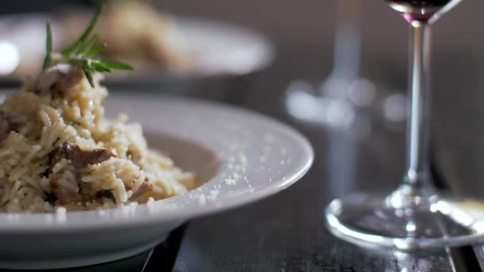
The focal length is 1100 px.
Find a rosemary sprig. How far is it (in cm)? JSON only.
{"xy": [83, 52], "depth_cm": 51.6}
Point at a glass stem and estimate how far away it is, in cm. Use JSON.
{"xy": [419, 109], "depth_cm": 52.3}
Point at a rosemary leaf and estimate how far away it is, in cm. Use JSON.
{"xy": [48, 47], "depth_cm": 51.6}
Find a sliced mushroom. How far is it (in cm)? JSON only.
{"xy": [79, 155], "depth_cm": 47.2}
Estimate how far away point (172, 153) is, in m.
0.58
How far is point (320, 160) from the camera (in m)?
0.65
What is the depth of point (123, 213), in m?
0.42
